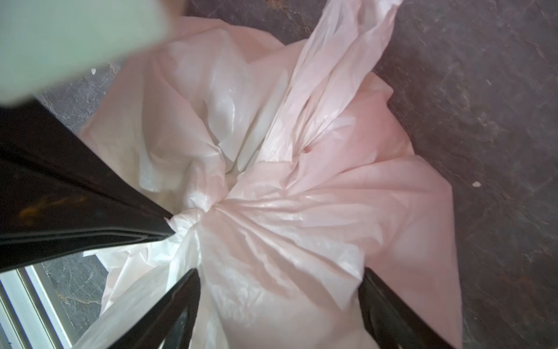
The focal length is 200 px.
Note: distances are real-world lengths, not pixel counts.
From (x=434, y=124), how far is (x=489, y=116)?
0.06 meters

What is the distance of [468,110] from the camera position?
19.8 cm

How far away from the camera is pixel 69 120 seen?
218 millimetres

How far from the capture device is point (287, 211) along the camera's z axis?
9.7cm

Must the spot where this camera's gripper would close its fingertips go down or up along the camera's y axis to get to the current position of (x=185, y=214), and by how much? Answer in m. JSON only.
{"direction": "up", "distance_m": 0.028}

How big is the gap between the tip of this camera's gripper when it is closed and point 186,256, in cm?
4.4

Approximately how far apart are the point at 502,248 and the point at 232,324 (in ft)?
0.86

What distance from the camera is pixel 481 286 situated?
18.8cm

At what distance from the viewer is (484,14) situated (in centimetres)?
20.2

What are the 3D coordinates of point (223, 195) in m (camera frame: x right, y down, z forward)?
(-0.030, 0.013, 0.111)

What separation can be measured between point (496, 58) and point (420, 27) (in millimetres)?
81

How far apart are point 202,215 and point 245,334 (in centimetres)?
5.3

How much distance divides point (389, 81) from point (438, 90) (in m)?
0.05

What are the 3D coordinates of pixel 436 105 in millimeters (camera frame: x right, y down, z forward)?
(165, -61, 200)

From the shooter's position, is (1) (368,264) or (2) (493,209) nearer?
(1) (368,264)

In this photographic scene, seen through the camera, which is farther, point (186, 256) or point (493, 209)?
point (493, 209)

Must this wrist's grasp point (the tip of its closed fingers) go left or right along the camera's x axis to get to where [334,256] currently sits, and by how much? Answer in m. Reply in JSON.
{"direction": "right", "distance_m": 0.026}

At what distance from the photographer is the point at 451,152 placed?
197mm

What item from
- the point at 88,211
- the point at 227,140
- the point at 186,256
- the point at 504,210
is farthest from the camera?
the point at 504,210

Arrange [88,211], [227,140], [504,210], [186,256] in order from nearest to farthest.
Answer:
[88,211] < [186,256] < [227,140] < [504,210]

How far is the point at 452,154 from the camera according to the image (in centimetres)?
19.7

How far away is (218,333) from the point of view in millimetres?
81

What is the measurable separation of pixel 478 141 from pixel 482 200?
0.06m

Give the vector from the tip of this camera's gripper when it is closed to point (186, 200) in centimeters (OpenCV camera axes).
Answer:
(-5.1, -3.4, 1.9)

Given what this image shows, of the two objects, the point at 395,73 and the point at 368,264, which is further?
the point at 395,73

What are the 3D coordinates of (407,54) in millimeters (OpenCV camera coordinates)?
(137, -112, 204)

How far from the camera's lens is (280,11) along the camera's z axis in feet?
0.70
